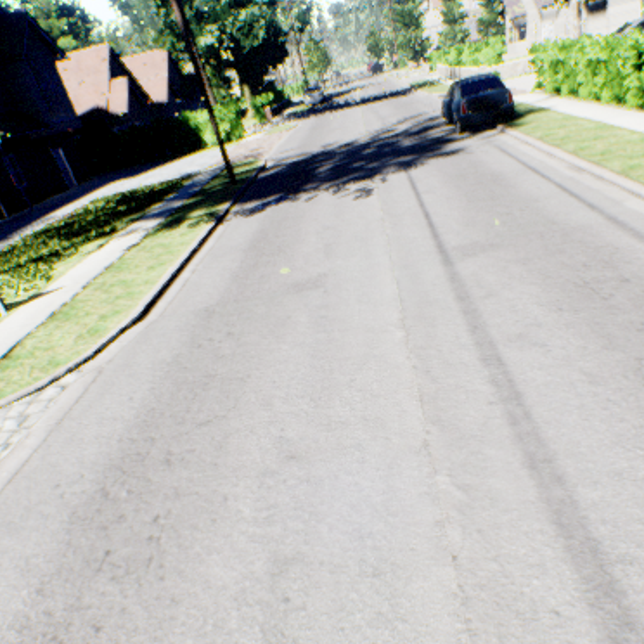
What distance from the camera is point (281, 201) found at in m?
16.5

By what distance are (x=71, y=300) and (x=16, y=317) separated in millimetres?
1063

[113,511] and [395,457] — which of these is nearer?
[395,457]

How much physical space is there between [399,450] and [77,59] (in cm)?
4907

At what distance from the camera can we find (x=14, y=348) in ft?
32.0

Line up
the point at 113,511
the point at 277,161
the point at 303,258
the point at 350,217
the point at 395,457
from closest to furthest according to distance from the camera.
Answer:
the point at 395,457
the point at 113,511
the point at 303,258
the point at 350,217
the point at 277,161

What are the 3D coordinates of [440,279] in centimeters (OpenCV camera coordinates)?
(177, -60, 809)

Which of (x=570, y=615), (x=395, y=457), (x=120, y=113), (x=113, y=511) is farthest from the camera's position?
(x=120, y=113)

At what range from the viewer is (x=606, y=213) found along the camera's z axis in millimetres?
8950

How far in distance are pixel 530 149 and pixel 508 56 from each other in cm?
5178

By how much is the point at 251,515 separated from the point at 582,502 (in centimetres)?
256

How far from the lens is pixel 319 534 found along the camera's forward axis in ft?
13.4

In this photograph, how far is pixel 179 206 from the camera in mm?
19294

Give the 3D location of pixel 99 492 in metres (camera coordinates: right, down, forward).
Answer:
(-2.09, 1.64, 5.34)

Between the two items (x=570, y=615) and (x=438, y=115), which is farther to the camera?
(x=438, y=115)

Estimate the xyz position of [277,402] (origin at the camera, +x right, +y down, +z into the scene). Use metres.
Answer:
(-0.46, 0.90, 6.05)

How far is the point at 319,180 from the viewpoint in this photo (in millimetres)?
18070

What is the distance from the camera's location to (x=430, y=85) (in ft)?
145

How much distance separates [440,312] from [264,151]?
2419cm

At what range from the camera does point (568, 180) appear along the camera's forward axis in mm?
11276

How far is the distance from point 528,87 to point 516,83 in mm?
3243

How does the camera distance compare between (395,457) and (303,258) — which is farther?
(303,258)

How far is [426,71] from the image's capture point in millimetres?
63936
